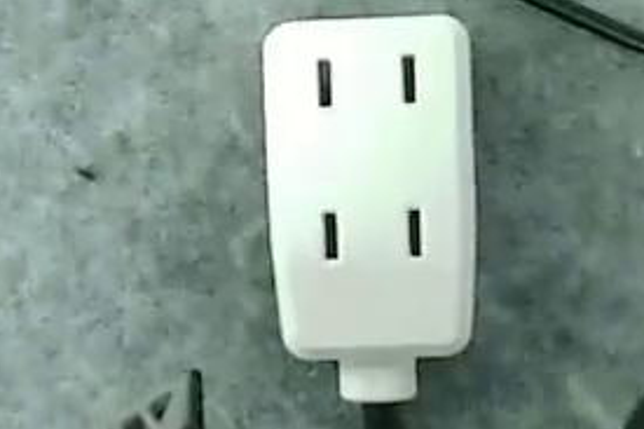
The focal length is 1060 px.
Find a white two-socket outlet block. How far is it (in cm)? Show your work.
Location: (368, 94)
Endpoints: (364, 20), (380, 402)
Apparent size = √((380 - 364)² + (402 - 20)²) = 382 px
Physical size ≈ 5.6 cm
Distance from the camera = focal length × physical size / apparent size = 1060 × 5.6 / 382 = 15.5 cm
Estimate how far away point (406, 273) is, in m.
0.15
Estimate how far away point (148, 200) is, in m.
0.17
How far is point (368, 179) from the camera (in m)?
0.15
